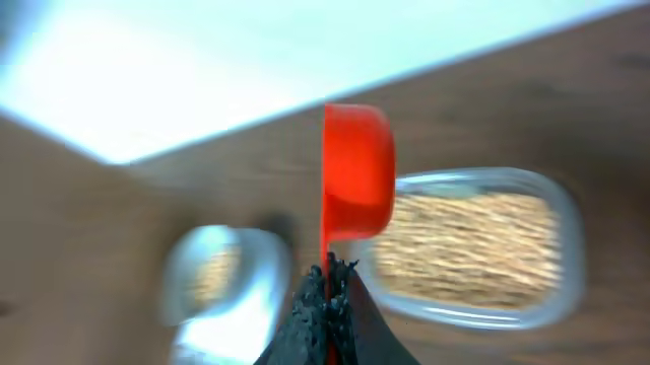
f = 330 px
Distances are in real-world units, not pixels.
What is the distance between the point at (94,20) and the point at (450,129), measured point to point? 23.0in
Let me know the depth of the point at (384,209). 5.1in
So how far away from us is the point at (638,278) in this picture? 9.6in
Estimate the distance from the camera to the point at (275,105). 24.4in
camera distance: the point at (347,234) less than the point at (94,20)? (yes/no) yes
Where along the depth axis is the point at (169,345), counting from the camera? 20.8in
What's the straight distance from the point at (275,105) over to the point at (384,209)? 20.7in
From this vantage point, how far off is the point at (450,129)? 16.0in
